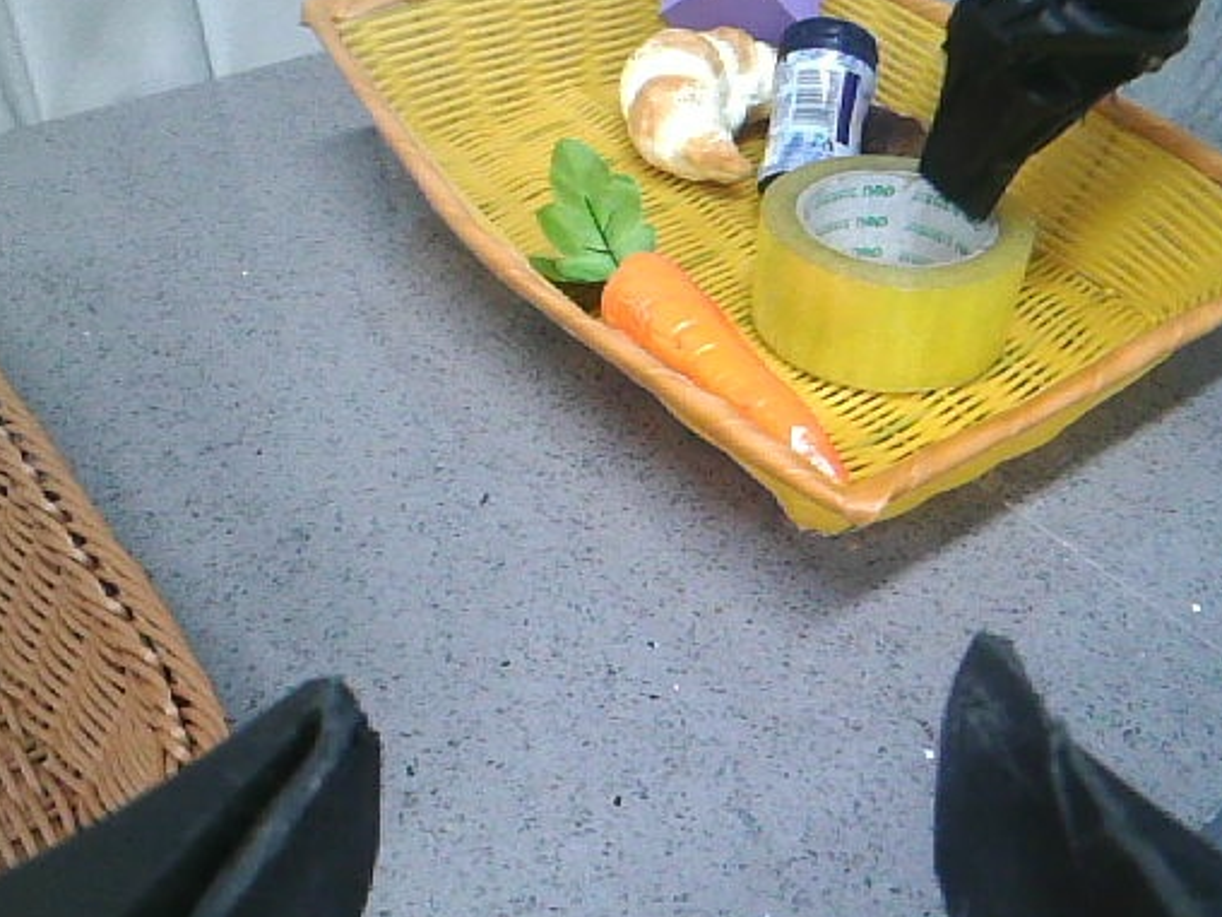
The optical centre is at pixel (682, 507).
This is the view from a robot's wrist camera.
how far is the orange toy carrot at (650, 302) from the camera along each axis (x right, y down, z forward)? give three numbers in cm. [-1.3, -8.0, 45.7]
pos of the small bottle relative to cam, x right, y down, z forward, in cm [6.7, -20.6, 54.3]
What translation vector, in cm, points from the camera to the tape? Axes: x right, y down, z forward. [7.6, -8.0, 44.3]
